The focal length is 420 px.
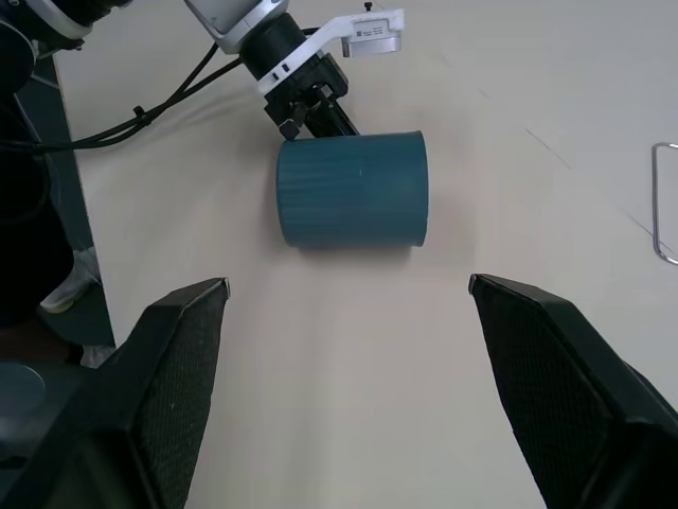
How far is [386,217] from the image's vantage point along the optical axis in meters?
0.26

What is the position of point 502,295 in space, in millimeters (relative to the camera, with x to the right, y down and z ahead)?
(35, 9, 86)

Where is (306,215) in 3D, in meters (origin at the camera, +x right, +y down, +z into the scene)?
(-0.017, -0.024, 0.266)

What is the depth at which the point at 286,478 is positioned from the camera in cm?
23.6

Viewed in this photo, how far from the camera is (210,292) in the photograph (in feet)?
0.29

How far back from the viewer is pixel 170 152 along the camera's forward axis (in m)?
0.36

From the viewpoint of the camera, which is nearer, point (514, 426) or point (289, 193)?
point (514, 426)

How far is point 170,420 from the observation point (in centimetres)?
6.4

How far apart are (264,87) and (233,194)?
0.09 metres

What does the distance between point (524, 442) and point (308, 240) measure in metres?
0.21

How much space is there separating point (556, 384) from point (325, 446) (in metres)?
0.21

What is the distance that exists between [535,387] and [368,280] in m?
0.23

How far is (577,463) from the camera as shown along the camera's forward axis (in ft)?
0.20

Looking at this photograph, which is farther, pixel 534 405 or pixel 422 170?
pixel 422 170

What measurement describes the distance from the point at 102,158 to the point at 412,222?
27.1 centimetres

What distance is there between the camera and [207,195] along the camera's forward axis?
336 millimetres

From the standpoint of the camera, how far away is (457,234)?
1.008 feet

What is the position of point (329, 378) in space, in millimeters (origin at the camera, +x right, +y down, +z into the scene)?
(-2, 80, 269)

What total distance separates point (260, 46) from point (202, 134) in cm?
11.9

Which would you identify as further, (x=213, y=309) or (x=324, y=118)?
(x=324, y=118)

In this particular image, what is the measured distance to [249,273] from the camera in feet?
0.99
